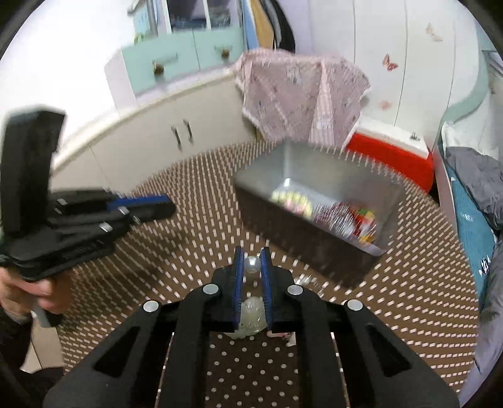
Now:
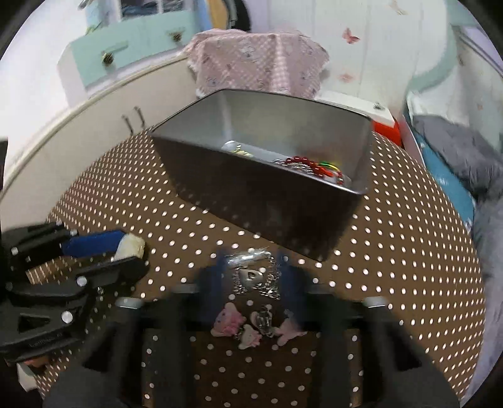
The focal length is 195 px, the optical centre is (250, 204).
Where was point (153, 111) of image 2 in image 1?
[201, 126]
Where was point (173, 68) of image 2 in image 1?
[221, 86]
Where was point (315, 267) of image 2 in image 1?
[344, 294]
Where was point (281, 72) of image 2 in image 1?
[325, 99]
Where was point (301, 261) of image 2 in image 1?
[336, 288]
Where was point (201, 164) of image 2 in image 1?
[277, 213]
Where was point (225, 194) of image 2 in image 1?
[290, 235]
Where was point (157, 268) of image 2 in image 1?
hidden
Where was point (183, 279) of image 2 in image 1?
[247, 294]
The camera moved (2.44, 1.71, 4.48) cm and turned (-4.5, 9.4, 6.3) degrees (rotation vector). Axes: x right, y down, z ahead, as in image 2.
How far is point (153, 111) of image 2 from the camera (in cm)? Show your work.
In image 1: (201, 126)
Lens distortion: too large to triangulate
Estimated depth ~ 72.1 cm
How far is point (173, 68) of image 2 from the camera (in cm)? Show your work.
In image 1: (221, 86)
Lens distortion: too large to triangulate
Estimated depth ~ 70.0 cm
